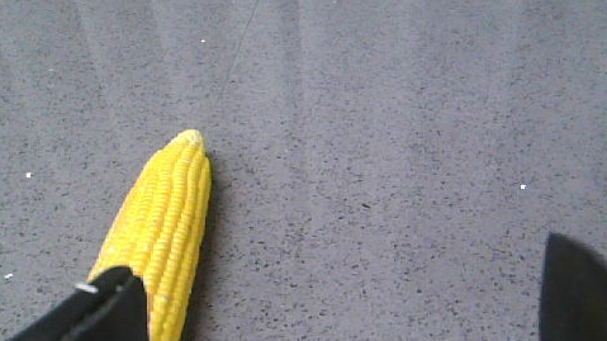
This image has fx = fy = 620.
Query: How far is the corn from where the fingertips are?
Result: 227 millimeters
